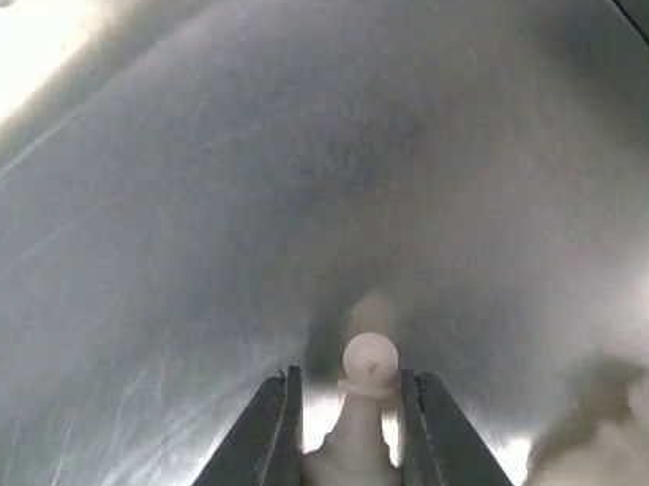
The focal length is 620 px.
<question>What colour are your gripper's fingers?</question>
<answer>Dark grey or black</answer>
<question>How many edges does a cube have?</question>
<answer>Twelve edges</answer>
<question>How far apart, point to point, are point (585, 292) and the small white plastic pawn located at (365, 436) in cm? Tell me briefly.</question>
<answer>Somewhere around 4.3 centimeters.</answer>
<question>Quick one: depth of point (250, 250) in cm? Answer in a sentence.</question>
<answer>Point (250, 250) sits about 10.5 centimeters away.</answer>
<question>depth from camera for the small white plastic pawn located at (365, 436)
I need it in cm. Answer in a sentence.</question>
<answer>The depth is 9.3 centimeters.</answer>
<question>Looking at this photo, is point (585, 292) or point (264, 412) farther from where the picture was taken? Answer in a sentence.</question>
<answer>Point (585, 292) is more distant.</answer>
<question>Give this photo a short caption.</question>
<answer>Pawn between gripper fingers over scratched metal</answer>
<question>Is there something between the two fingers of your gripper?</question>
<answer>Yes, there is something between them.</answer>
